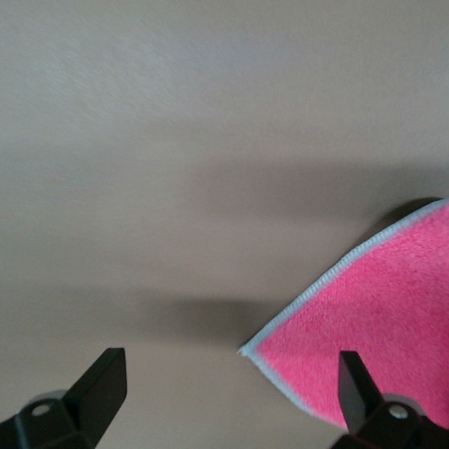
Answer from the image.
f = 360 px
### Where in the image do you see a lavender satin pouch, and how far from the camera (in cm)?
No lavender satin pouch in view

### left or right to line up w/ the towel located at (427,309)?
Right

